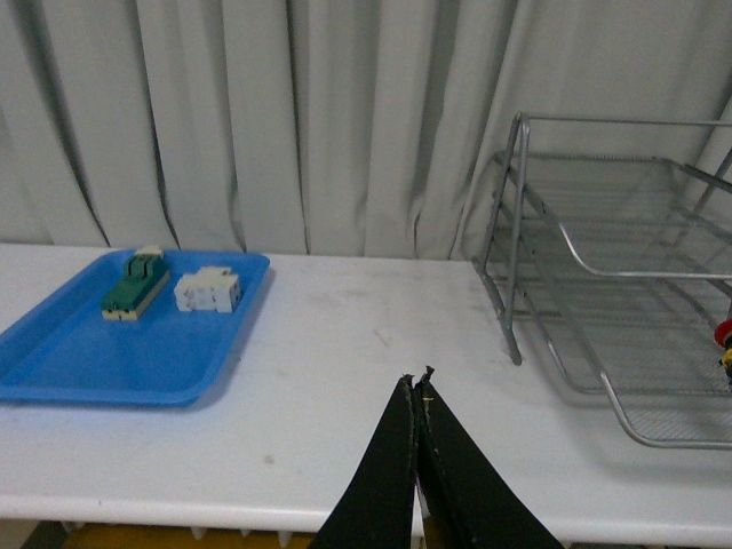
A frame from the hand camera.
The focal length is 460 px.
teleop here, will the green switch block at (135, 285) fit between the pads at 3 centimeters open? Return a boolean. Answer: false
teleop here, will the white component at (208, 289) fit between the pads at 20 centimeters open? Return a boolean. Answer: true
Which sits further from the lens, the white component at (208, 289) or the flat blue tray at (69, 367)? Answer: the white component
Report the point-to-point distance between the green switch block at (135, 285) and the white component at (208, 289). Give it in centimeters. Answer: 10.4 centimeters
What's the camera depth reading for the green switch block at (135, 285), in centimeters? Answer: 61.4 centimeters
